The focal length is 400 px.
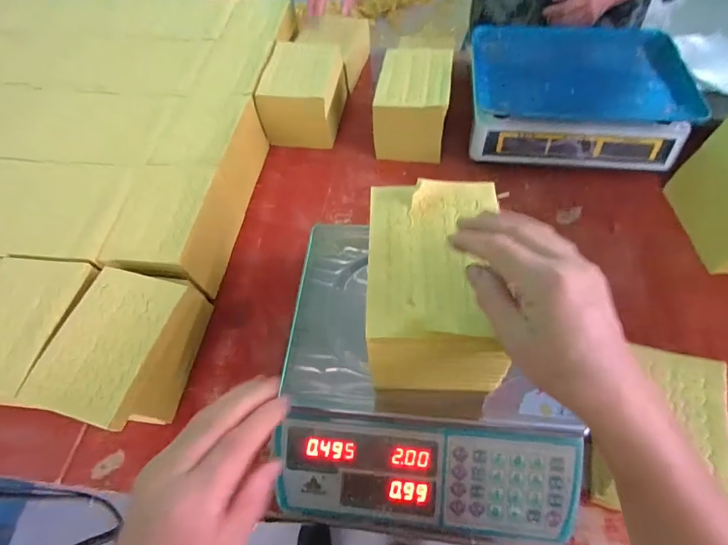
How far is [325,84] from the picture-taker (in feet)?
2.16

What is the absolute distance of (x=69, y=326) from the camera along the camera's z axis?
1.425 ft

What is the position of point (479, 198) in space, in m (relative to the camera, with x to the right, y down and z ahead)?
(0.109, -0.070, 0.373)

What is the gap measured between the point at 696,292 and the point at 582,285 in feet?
1.42

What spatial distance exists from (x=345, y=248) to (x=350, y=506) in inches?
11.02

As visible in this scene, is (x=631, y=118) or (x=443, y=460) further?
(x=631, y=118)

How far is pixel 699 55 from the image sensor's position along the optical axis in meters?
0.69

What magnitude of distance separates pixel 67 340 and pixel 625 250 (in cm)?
71.8

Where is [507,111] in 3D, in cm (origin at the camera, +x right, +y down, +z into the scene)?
(21.9, -24.7, 60.5)

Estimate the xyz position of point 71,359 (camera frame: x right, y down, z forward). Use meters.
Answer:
(-0.308, 0.091, 0.417)

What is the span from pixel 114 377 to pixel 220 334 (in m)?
0.14

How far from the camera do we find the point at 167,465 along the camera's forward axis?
244 millimetres

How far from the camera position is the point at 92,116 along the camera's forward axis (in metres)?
0.82

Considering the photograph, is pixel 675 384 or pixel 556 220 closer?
pixel 675 384

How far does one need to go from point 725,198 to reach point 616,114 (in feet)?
0.62

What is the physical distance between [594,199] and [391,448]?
49.5cm

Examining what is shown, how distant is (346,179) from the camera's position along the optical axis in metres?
0.67

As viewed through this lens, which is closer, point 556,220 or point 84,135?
point 556,220

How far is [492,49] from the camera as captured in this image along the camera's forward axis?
676 mm

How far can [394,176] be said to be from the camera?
66.6cm

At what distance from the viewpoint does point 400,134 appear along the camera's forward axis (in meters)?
0.64

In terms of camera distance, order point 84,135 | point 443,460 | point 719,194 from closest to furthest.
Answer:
point 443,460
point 719,194
point 84,135

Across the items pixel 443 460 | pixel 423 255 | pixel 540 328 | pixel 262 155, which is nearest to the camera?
pixel 540 328
